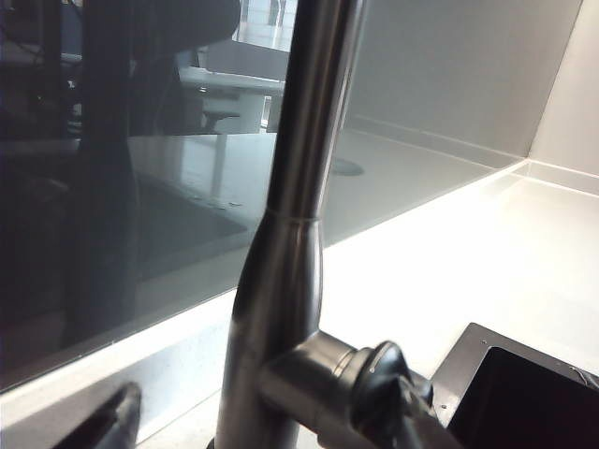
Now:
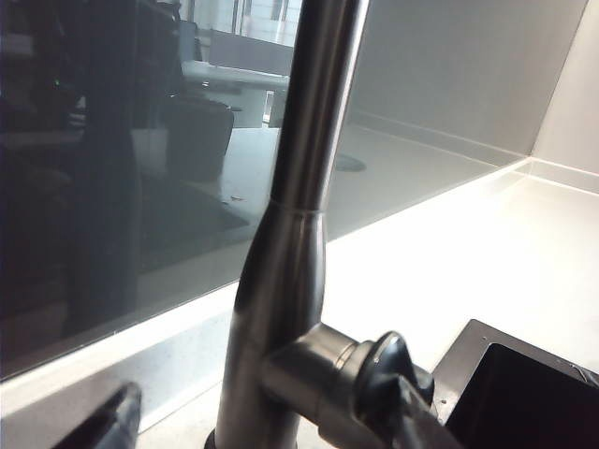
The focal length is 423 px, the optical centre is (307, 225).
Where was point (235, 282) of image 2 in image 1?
[233, 289]
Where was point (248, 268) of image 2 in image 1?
[245, 276]
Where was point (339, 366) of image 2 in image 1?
[337, 373]
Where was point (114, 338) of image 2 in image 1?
[112, 348]
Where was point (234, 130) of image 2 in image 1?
[232, 136]
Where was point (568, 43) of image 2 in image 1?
[564, 45]
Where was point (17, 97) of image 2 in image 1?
[13, 108]
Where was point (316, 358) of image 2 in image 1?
[315, 366]
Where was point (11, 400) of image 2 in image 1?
[10, 411]
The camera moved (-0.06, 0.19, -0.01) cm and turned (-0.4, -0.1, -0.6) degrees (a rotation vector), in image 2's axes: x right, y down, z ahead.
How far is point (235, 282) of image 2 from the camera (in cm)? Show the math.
Same point in image 1: (233, 289)
Lens distortion: small
Corrected for the turn = (233, 289) rotated by (0.4, 0.1, 0.6) degrees = (233, 285)
Shift in y = 285 - 282 = 3 px, too small to triangulate
Depth by eye: about 29.0 cm
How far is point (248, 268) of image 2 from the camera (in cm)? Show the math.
Same point in image 1: (245, 276)
Lens distortion: small
Corrected for the turn = (245, 276) rotated by (0.4, 0.1, 0.6) degrees = (245, 272)
Shift in y = 272 - 268 = 4 px, too small to triangulate
Depth by eye: about 18.5 cm
